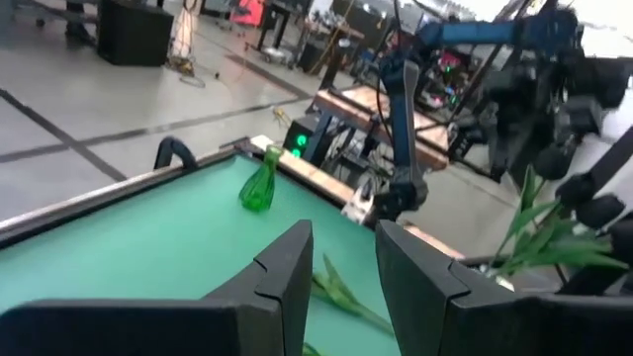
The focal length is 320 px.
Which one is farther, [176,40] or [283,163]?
[176,40]

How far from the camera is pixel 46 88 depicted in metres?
2.273

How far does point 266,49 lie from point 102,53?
10.205 ft

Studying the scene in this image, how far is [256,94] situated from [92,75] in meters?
1.774

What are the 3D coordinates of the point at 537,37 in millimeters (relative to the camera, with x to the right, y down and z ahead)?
(327, -214, 473)

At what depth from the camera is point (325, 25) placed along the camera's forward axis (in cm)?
515.1

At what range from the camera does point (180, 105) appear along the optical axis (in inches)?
114.87

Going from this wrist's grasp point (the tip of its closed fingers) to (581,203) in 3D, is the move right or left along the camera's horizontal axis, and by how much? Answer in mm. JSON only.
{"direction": "right", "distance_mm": 305}

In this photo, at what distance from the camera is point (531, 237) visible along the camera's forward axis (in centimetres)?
43.3

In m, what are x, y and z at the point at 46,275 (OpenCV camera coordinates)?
(-0.309, 0.108, 0.361)

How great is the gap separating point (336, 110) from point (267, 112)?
210.2 cm

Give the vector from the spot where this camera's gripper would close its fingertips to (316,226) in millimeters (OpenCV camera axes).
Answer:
(-13, 73, 533)

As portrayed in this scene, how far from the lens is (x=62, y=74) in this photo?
2.521 metres

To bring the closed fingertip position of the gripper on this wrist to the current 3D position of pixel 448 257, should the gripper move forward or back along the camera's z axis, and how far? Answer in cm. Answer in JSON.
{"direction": "back", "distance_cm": 3.3}

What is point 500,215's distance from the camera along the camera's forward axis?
12.373ft

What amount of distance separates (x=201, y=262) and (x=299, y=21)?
18.492 ft

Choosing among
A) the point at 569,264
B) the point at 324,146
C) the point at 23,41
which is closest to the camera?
the point at 569,264

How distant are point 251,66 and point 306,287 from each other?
534.9 centimetres

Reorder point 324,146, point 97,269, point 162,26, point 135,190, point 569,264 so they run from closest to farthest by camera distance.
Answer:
point 97,269, point 569,264, point 135,190, point 324,146, point 162,26

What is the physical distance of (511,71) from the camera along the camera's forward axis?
434mm

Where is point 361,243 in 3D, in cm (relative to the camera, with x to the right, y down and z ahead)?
(8.8, 12.9, 65.9)

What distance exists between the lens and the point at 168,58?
12.105 feet

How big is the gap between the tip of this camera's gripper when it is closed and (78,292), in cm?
39.2

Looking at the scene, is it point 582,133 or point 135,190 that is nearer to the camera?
point 582,133

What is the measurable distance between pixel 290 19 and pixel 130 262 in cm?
578.4

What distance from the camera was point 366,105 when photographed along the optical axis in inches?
74.20
